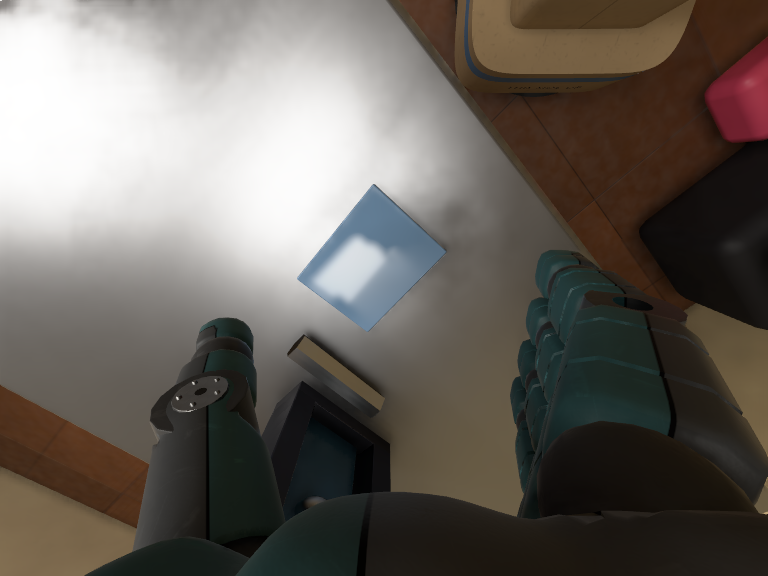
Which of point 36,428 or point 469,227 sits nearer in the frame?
point 469,227

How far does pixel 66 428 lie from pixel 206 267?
1895 mm

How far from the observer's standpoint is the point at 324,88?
0.265m

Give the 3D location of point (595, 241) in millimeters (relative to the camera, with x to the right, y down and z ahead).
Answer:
(785, -173, 1044)

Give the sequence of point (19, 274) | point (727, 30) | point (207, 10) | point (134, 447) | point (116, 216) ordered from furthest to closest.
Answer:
point (727, 30) → point (134, 447) → point (19, 274) → point (116, 216) → point (207, 10)

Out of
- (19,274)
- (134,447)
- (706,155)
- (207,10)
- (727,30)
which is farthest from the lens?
(706,155)

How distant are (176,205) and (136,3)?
168 mm

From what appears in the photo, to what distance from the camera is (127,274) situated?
13.22 inches

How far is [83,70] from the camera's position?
0.261 meters

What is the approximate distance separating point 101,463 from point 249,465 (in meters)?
2.227

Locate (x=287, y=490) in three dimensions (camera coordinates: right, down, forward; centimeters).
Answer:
(-9.4, 19.8, 27.5)

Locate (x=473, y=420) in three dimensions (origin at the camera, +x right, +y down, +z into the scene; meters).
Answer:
(0.134, 0.198, 0.420)

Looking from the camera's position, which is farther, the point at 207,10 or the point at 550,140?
the point at 550,140

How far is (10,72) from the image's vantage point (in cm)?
26.1

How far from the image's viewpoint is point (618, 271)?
108.8 cm

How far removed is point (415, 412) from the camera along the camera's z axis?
415mm

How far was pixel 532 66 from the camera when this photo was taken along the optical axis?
686 mm

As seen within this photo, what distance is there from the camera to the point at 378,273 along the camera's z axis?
326mm

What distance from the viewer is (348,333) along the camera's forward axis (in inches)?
14.37

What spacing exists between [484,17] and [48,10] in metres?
0.767

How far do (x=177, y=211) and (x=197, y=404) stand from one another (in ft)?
0.958

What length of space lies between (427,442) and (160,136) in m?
0.512

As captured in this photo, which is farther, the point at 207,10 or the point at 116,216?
the point at 116,216
